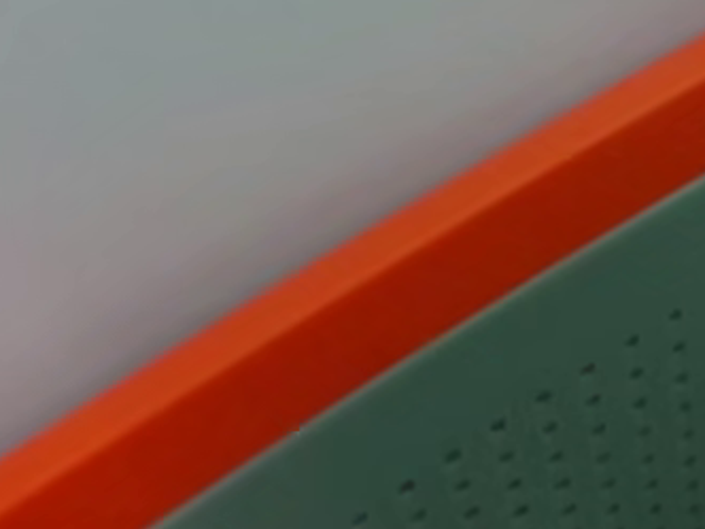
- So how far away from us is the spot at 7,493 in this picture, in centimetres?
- That's 18.1 centimetres.
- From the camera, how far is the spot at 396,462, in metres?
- That's 0.220 metres.
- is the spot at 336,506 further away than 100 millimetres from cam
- yes
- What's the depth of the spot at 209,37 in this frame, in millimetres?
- About 194 millimetres from the camera.
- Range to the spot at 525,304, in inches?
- That's 8.4 inches.
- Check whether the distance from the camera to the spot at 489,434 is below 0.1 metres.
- no
